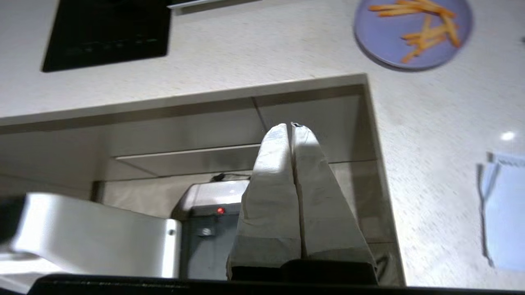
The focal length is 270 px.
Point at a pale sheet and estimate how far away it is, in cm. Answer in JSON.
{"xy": [504, 208], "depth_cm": 37.4}
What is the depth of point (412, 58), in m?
0.466
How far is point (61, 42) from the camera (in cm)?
65.9
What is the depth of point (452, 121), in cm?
42.2
